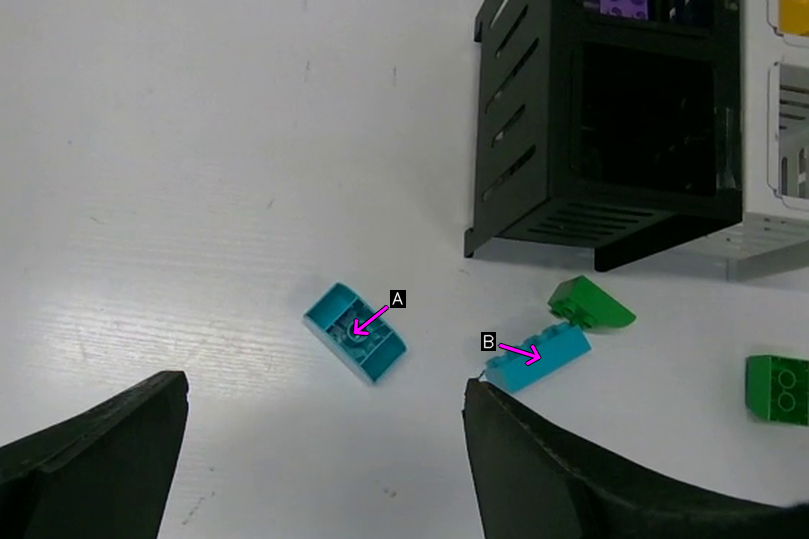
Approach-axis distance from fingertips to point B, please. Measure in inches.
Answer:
Approximately 5.5 inches
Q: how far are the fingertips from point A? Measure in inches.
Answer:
Approximately 8.4 inches
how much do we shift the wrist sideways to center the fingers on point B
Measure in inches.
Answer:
Right by 5.2 inches
